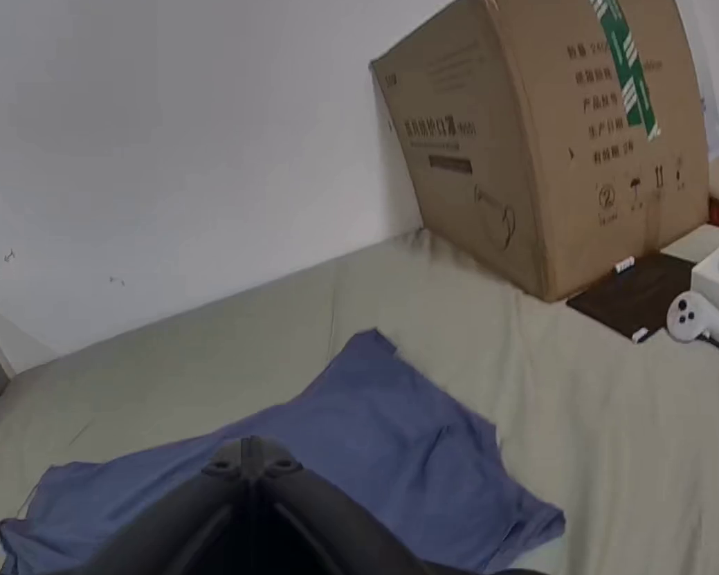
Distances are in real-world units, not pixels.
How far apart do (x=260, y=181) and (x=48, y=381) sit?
2.874 feet

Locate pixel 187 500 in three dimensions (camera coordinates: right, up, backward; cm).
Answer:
(-3.4, -4.7, -7.1)

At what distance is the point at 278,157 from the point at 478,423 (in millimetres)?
860

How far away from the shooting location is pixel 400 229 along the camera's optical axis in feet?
3.894

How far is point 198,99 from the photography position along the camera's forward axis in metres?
0.921

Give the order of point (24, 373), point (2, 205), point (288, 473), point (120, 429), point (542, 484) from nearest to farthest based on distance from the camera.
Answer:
point (288, 473) → point (542, 484) → point (120, 429) → point (2, 205) → point (24, 373)

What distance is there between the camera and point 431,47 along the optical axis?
66.4 cm

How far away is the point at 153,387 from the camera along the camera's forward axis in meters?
0.709

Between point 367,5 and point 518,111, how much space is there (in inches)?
27.77

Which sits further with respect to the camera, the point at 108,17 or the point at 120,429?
the point at 108,17

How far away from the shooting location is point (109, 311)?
1.050 meters

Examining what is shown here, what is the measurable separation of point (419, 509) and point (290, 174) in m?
0.912

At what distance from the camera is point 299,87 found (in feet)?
3.213

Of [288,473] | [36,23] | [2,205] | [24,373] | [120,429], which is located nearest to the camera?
[288,473]

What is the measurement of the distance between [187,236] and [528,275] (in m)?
0.879

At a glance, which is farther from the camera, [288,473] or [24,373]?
[24,373]

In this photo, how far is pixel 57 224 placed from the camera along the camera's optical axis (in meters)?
0.917

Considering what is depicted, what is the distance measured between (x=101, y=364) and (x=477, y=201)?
101.1 centimetres

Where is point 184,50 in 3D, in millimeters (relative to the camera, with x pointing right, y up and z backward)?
(-435, 655, -862)

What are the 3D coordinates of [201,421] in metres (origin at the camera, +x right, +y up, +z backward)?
(-0.244, -0.220, -0.570)

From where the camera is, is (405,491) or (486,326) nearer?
(405,491)

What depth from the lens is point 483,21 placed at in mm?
479

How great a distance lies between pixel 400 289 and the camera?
837mm
